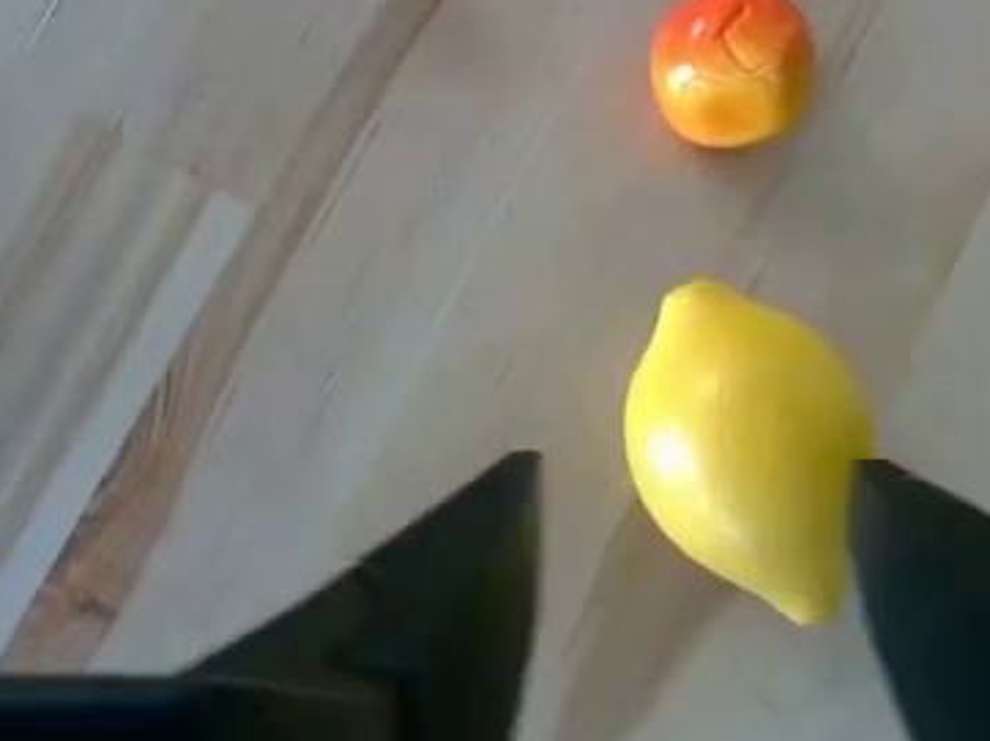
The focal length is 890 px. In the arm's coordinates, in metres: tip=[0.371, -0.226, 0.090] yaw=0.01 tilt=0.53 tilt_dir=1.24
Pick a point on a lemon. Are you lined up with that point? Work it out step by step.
Lemon: pixel (747, 419)
Where the gripper would land: (592, 493)
Offset right in the image: about 0.019 m
Offset up in the image: about 0.013 m
Image right, in the arm's axes = (cos(yaw), sin(yaw)) = (cos(0.01), sin(0.01)) = (1.000, 0.010)
Image up, in the arm's axes = (-sin(yaw), cos(yaw)) = (-0.010, 1.000)
Move = offset right * image right + offset up * image up = 0.019 * (1.000, 0.010) + 0.013 * (-0.010, 1.000) = (0.019, 0.013) m
Goal = tip + move = (0.371, -0.226) + (0.019, 0.013) = (0.390, -0.213) m
Length of the move = sqrt(0.019^2 + 0.013^2) = 0.023 m
Lined up (within 0.02 m)? 0.023 >= 0.02, so no
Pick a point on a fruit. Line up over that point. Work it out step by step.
Fruit: pixel (734, 61)
Where the gripper would land: (592, 493)
Offset right in the image: about 0.021 m
Offset up in the image: about 0.079 m
Image right, in the arm's axes = (cos(yaw), sin(yaw)) = (cos(0.01), sin(0.01)) = (1.000, 0.010)
Image up, in the arm's axes = (-sin(yaw), cos(yaw)) = (-0.010, 1.000)
Move = offset right * image right + offset up * image up = 0.021 * (1.000, 0.010) + 0.079 * (-0.010, 1.000) = (0.020, 0.079) m
Goal = tip + move = (0.371, -0.226) + (0.020, 0.079) = (0.391, -0.147) m
Length of the move = sqrt(0.020^2 + 0.079^2) = 0.081 m
Already lined up (within 0.02 m)? 0.081 >= 0.02, so no
